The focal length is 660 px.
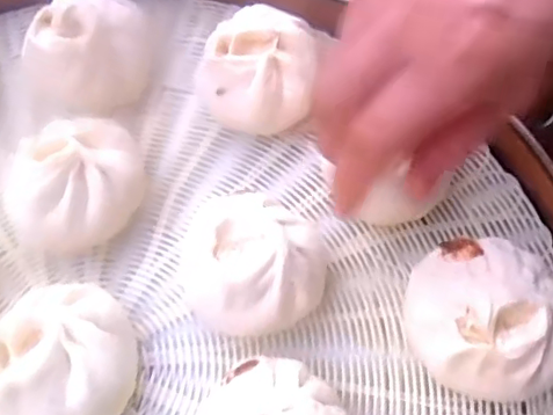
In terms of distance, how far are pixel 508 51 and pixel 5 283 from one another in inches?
10.20

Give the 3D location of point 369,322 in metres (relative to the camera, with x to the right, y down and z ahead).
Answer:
(0.045, 0.056, 0.320)

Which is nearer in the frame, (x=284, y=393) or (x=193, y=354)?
(x=284, y=393)

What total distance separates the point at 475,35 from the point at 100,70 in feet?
0.712

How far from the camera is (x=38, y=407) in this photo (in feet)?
0.878

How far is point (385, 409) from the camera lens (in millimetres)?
301

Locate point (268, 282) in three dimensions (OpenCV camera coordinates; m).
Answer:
(-0.004, 0.033, 0.288)

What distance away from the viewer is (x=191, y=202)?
356 millimetres

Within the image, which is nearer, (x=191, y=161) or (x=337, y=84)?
(x=337, y=84)

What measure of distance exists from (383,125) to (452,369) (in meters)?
0.117

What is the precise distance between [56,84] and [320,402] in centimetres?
21.9

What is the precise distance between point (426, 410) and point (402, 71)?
0.161 m

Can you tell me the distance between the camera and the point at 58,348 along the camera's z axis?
274mm

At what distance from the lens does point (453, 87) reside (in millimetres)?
219

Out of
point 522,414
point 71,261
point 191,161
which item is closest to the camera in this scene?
point 522,414

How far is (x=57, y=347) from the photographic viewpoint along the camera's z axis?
0.274m

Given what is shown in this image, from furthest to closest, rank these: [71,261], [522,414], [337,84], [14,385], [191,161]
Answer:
[191,161] → [71,261] → [522,414] → [14,385] → [337,84]

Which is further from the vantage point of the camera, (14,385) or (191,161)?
(191,161)

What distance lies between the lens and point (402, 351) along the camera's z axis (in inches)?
12.31

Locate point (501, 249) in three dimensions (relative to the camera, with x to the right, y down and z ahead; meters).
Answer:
(0.099, 0.019, 0.288)

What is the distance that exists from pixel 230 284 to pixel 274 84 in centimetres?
11.5

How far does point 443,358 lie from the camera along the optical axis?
27.8 centimetres

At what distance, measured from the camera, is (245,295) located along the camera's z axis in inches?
11.45
